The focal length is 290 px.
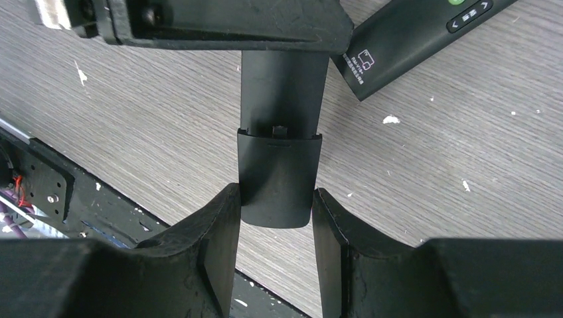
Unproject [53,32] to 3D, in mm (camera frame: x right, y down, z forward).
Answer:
(-215, -120, 266)

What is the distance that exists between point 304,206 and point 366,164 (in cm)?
7.9

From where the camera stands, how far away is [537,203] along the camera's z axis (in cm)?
17.7

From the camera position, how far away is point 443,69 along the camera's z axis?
17.3 cm

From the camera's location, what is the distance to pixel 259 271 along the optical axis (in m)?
0.270

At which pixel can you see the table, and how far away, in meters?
(133, 132), 0.271 meters

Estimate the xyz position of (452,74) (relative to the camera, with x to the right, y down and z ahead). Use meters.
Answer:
(0.102, -0.052, 0.172)

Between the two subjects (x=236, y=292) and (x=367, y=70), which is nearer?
(x=367, y=70)

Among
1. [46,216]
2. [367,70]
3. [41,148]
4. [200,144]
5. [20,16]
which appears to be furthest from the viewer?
[46,216]

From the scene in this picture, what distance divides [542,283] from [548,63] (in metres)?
0.183

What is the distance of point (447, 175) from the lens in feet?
0.622

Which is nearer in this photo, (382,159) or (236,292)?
(382,159)

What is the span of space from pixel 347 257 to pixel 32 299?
54 millimetres

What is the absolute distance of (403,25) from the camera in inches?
6.34

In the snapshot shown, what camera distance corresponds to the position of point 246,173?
0.138 m

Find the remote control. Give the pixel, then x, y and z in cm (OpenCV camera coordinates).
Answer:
(282, 93), at (0.0, -2.8, 12.1)

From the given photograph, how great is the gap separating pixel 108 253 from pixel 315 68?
0.334ft

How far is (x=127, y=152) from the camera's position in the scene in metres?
0.281

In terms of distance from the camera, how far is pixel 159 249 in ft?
0.217
